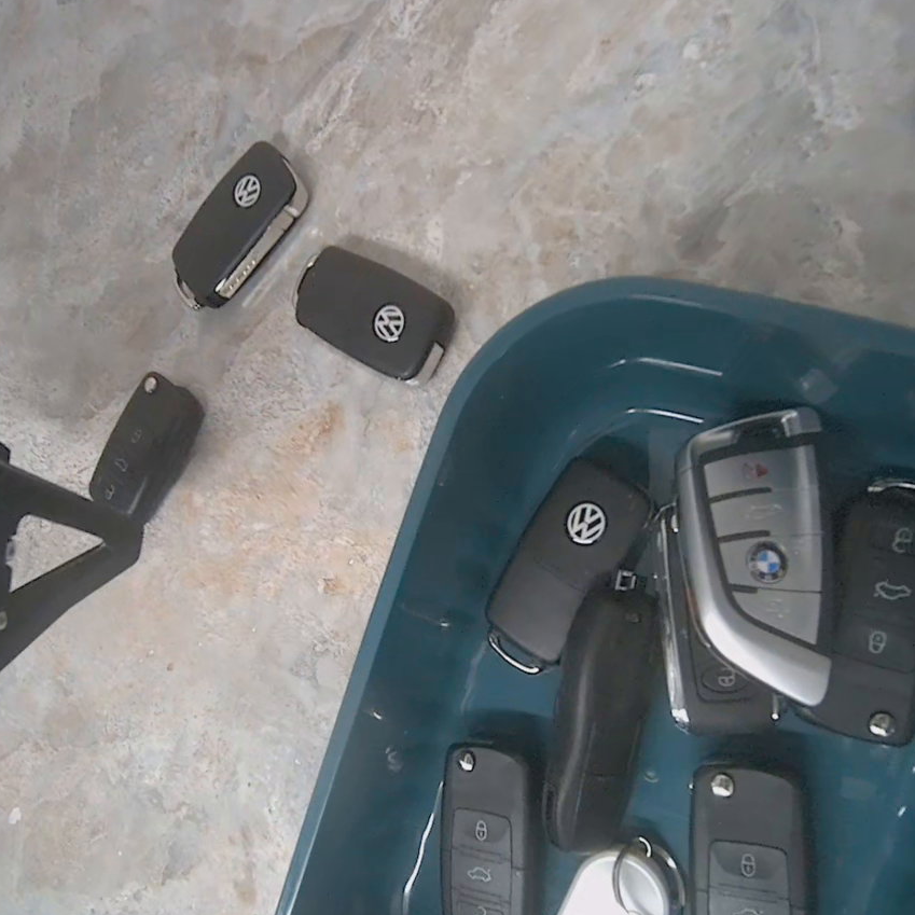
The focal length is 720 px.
Would choosing the smooth black car key near x=488, y=778 be an error if the request was for whichever of the smooth black car key near x=488, y=778 and the silver car key near x=753, y=545 is further left in the image?
Answer:
no
If this image were displayed normally, would the silver car key near x=753, y=545 show up on the left or right half?
Answer:
right
